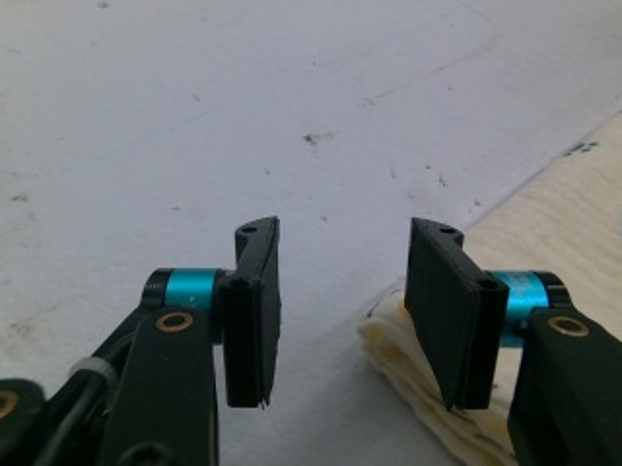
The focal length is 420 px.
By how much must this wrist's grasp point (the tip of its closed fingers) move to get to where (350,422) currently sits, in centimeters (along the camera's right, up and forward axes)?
(0.3, -4.6, 0.4)

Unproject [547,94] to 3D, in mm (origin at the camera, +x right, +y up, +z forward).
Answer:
(129, 76, 231)

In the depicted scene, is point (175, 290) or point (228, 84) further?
point (228, 84)

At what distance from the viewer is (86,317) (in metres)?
0.125

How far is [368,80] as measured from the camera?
21.8 centimetres

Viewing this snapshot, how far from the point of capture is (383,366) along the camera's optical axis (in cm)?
12.5

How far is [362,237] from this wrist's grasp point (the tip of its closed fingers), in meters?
0.045

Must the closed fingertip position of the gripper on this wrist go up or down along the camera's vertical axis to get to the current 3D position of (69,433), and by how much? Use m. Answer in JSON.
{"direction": "down", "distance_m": 0.020}

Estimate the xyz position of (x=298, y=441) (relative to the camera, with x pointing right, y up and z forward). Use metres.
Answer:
(-0.003, -0.056, 0.111)

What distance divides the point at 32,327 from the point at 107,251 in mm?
32

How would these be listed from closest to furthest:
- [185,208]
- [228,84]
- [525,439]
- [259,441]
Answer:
[525,439], [259,441], [185,208], [228,84]

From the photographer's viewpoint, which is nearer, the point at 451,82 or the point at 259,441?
the point at 259,441

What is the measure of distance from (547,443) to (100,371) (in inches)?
2.80

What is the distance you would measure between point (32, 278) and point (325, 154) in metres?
0.118

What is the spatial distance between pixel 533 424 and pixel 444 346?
0.061ft

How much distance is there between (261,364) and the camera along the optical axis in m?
0.077

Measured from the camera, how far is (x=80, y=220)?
0.147 meters

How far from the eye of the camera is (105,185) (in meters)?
0.158

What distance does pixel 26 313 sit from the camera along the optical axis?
12.4cm

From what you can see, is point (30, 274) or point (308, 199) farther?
point (308, 199)

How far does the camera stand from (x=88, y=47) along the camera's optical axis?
210 mm

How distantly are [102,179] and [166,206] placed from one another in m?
0.029

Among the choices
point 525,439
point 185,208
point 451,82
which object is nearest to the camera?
point 525,439

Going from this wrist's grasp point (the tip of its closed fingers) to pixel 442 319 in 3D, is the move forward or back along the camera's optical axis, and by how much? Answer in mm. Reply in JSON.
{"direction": "back", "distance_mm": 30}

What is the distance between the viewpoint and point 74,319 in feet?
0.409

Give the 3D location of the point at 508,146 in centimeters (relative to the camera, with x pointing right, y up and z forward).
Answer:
(9.3, 4.1, 19.9)

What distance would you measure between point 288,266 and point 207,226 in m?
0.034
